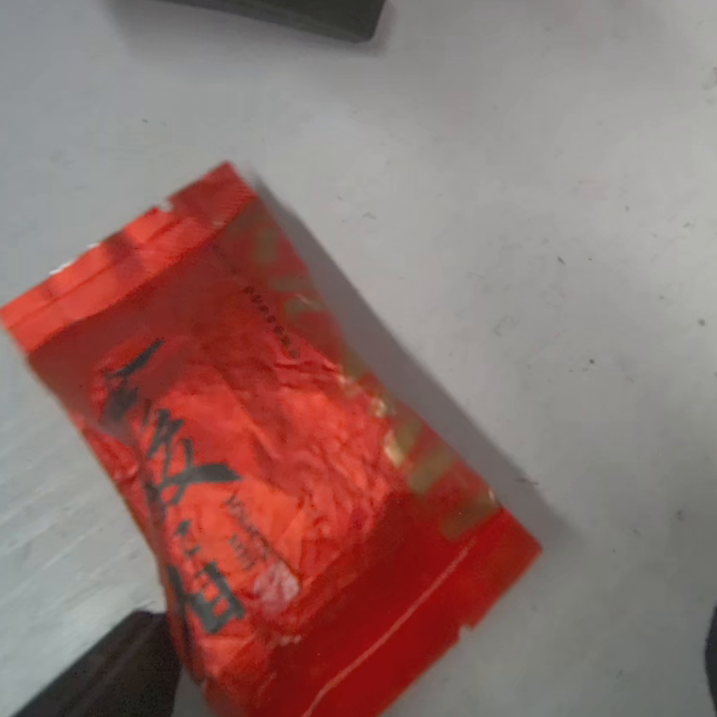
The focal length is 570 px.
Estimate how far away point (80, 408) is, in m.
0.102
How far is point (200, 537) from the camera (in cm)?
9.3
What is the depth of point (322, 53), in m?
0.152
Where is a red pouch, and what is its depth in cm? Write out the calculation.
Pixel: (332, 540)
Endpoints: (70, 264), (409, 684)
Size in the image = √((409 - 70)² + (684 - 264)²) = 540 px
Real size ≈ 9.5 cm
Distance = focal length × real size / size in the image = 570 × 9.5 / 540 = 10.0 cm
